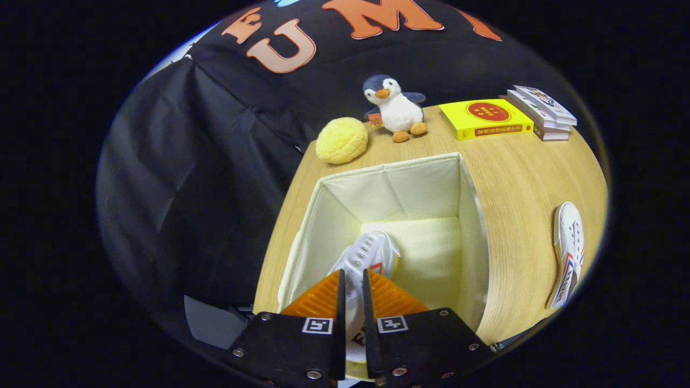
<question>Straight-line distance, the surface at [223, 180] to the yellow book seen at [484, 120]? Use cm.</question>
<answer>106.1 centimeters</answer>
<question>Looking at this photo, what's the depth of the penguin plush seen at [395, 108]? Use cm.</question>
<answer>39.4 centimeters</answer>
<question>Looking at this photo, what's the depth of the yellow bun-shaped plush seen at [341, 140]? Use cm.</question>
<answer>44.4 centimeters</answer>
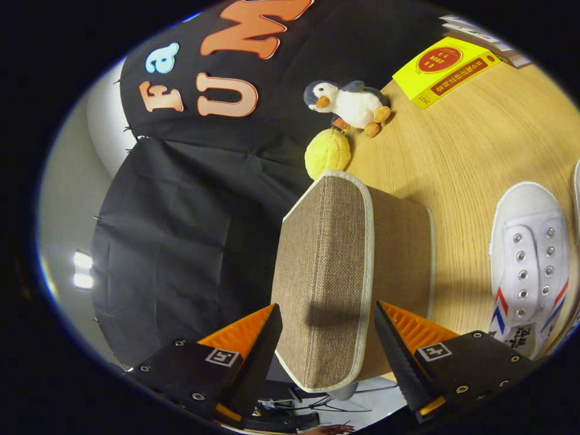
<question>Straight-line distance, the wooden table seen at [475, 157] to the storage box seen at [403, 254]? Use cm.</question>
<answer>18.1 centimeters</answer>
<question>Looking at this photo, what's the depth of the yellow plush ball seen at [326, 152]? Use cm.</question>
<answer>49.5 centimeters</answer>
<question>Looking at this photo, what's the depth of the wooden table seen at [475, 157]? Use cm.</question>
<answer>15.9 centimeters</answer>
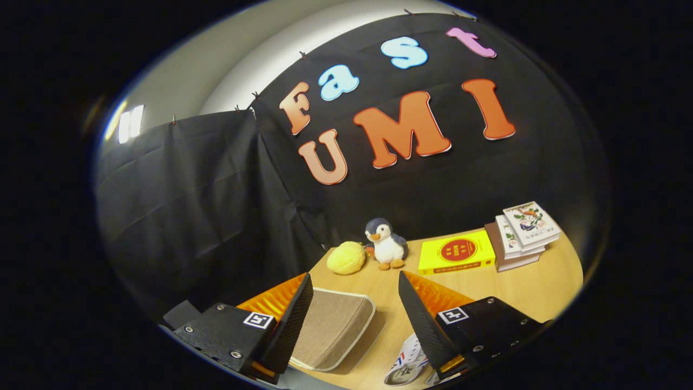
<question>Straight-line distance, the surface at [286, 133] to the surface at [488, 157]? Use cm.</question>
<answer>114.4 centimeters</answer>
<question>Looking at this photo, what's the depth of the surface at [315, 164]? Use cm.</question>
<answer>102.8 centimeters</answer>
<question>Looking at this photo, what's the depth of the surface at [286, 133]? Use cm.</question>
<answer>103.9 centimeters</answer>
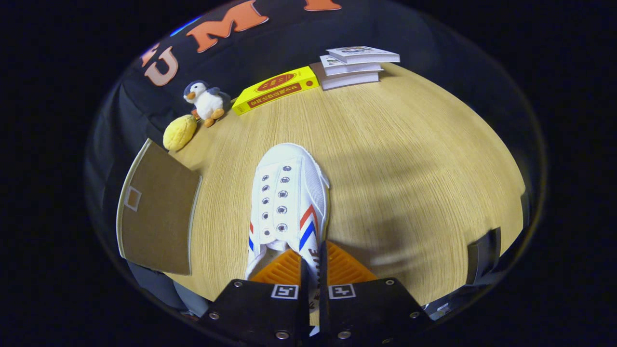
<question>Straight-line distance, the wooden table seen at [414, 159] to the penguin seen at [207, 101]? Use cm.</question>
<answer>60.8 centimeters</answer>
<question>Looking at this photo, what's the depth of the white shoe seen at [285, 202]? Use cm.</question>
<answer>15.1 centimeters</answer>
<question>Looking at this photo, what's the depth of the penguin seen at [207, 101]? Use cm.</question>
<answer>38.6 centimeters</answer>
